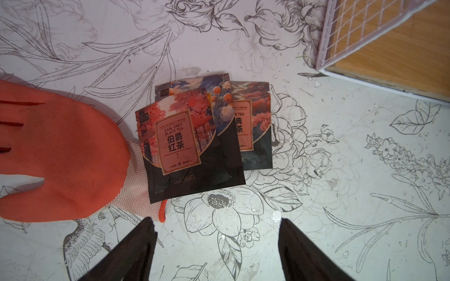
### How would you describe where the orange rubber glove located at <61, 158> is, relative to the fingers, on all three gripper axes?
left 15.0cm, then up 0.3cm, then forward 6.4cm

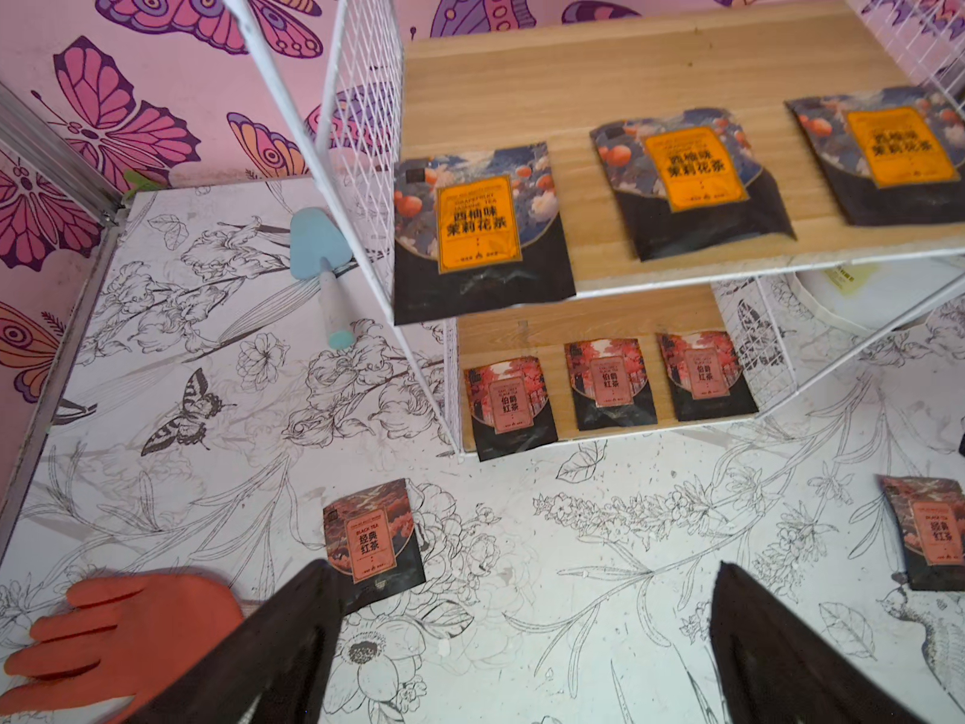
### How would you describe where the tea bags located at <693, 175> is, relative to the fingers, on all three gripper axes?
right 8.2cm, then up 7.2cm, then forward 15.2cm

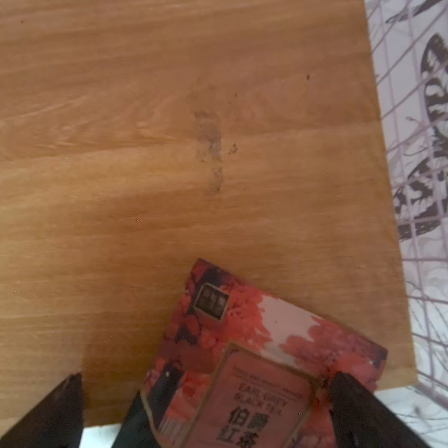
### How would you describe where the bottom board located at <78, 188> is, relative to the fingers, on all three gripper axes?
left 4.8cm, then up 5.8cm, then forward 3.4cm

